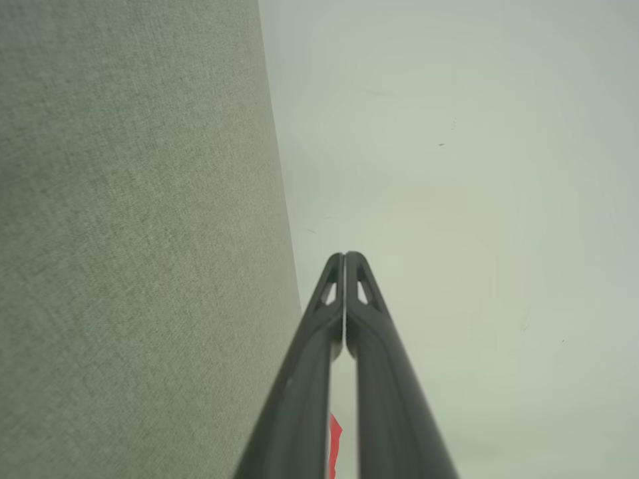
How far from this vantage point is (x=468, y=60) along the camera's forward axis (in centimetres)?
36.9

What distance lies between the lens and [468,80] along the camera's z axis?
1.234 feet

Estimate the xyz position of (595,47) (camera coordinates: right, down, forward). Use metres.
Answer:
(0.305, -0.214, 0.332)

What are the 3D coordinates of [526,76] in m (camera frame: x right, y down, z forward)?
(0.238, -0.187, 0.356)

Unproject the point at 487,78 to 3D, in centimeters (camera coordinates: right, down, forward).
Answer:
(19.7, -18.8, 36.8)

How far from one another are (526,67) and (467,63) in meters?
0.07

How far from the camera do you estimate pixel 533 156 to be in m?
0.37

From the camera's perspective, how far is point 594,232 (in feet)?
1.27

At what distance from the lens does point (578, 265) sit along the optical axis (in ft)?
1.32

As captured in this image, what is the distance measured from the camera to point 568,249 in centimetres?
39.6

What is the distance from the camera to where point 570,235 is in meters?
0.39

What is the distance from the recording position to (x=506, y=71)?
0.36m

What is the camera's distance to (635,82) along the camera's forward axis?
0.33m

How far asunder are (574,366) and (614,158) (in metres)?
0.31
